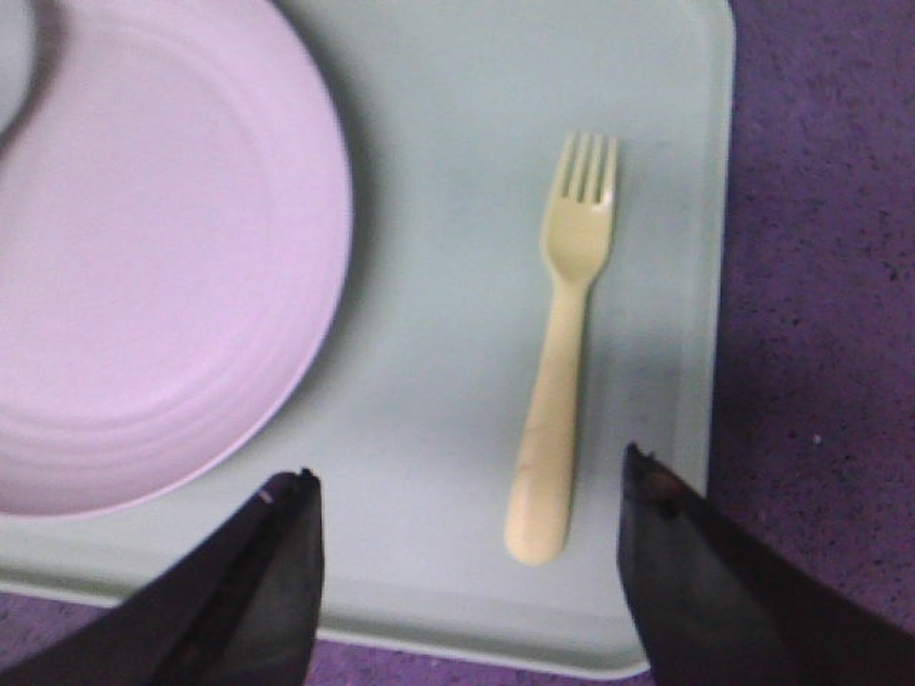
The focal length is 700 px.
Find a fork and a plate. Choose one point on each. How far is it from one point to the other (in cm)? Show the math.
Fork: at (565, 372), depth ≈ 26.8 cm
Plate: at (145, 257), depth ≈ 28.6 cm
Gap across the image ≈ 17.3 cm
Depth gap = 28.6 - 26.8 = 1.8 cm
Total distance = sqrt(gap across the image^2 + depth gap^2) = sqrt(17.3^2 + 1.8^2) = 17.4 cm
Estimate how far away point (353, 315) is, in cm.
28.1
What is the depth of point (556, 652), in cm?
26.1
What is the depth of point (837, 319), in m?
0.271
